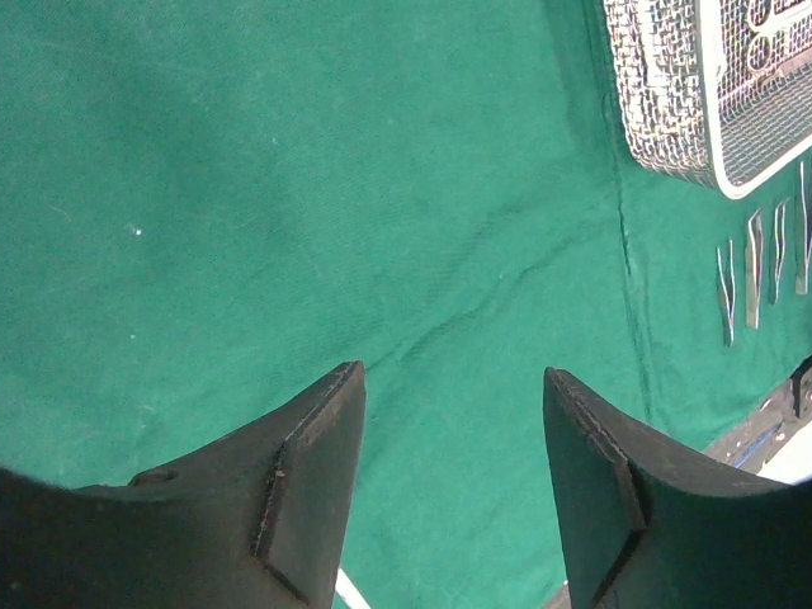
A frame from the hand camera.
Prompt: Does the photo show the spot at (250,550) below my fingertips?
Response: Yes.

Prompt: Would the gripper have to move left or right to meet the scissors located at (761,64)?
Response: Right, as far as I can tell.

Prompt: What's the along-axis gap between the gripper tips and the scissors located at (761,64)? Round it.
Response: That'd be 28cm.

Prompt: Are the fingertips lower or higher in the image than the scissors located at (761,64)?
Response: In the image, the fingertips appear lower than the scissors located at (761,64).

